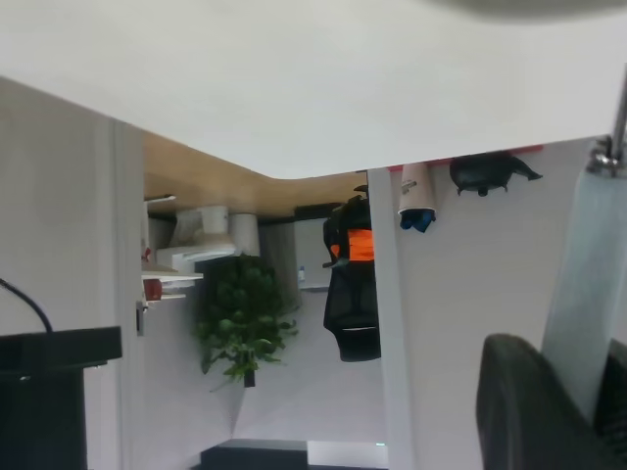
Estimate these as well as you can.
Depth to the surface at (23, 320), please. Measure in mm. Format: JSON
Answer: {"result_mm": 2119}
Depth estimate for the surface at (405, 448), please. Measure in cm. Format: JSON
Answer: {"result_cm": 177.9}
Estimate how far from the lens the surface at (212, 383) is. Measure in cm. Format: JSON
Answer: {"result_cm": 727.9}
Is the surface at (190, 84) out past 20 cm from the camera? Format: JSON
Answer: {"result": true}
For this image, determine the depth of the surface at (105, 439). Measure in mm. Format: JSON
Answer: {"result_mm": 2181}
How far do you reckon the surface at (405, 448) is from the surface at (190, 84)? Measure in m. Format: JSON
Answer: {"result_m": 1.594}
